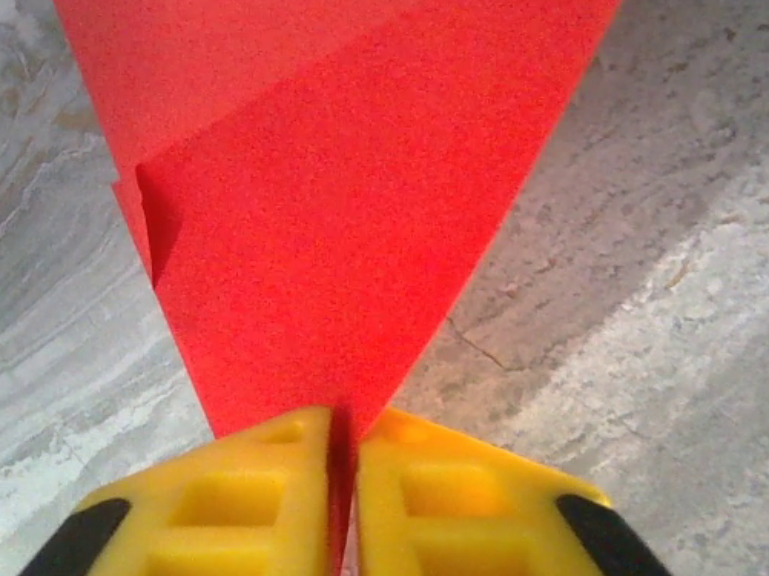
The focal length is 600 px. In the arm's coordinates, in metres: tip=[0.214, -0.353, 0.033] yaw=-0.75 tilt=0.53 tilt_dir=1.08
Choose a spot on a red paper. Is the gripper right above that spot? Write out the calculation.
Red paper: pixel (335, 37)
Spot straight below the gripper: (353, 411)
Error right in the image ~ -0.001 m
Error up in the image ~ 0.066 m
Image right, in the arm's axes = (cos(yaw), sin(yaw)) = (cos(-0.75), sin(-0.75)) = (0.732, -0.682)
Image up, in the arm's axes = (-sin(yaw), cos(yaw)) = (0.682, 0.732)
Move = error right * image right + error up * image up = -0.001 * (0.732, -0.682) + 0.066 * (0.682, 0.732) = (0.044, 0.049) m
Goal = tip + move = (0.214, -0.353) + (0.044, 0.049) = (0.258, -0.304) m
Distance to move = sqrt(0.044**2 + 0.049**2) = 0.066 m
Lined up (within 0.02 m)? 0.066 >= 0.02, so no
